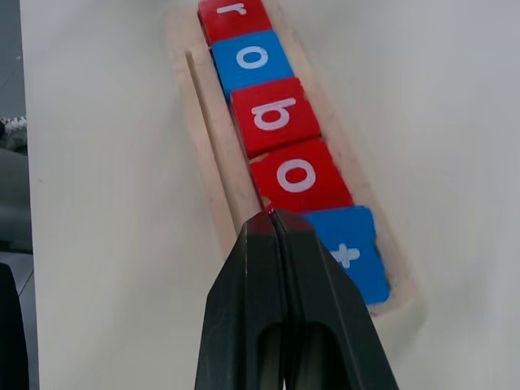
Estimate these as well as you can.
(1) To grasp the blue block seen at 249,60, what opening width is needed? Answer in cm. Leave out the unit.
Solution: 3.1
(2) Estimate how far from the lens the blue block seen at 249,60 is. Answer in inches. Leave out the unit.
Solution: 5.7
